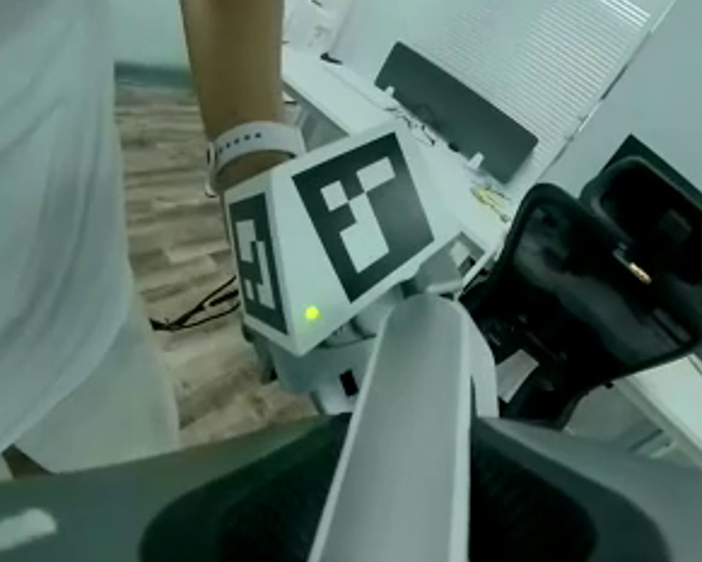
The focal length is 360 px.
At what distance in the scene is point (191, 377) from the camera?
1159 mm

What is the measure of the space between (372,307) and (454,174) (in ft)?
4.053

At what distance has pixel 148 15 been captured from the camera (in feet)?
5.957

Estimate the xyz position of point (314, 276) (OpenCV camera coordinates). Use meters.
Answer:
(-0.013, -0.002, 0.130)

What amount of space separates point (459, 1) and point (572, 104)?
688 millimetres

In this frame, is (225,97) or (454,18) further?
(454,18)

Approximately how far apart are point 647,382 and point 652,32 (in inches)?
48.53

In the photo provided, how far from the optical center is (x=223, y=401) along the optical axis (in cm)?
114.5

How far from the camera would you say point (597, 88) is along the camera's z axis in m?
1.076

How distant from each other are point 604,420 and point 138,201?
7.630 ft

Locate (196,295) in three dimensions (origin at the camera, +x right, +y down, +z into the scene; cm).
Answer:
(-57.1, 5.9, 133.5)

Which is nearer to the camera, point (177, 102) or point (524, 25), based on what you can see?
point (524, 25)

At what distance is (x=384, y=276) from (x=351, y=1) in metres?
2.021

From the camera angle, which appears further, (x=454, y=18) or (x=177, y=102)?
(x=177, y=102)

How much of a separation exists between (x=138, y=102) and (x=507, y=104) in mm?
2159

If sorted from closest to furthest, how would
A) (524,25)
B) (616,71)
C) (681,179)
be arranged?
1. (681,179)
2. (616,71)
3. (524,25)

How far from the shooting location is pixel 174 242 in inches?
57.17

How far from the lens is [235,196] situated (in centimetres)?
15.4

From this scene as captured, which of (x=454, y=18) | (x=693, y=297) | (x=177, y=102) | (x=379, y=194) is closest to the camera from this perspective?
(x=379, y=194)

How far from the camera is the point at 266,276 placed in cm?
13.9

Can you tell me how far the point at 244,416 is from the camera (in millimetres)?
1145

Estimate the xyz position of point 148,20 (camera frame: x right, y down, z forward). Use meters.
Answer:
(-1.320, -1.563, 1.837)

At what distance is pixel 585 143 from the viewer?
46.03 inches
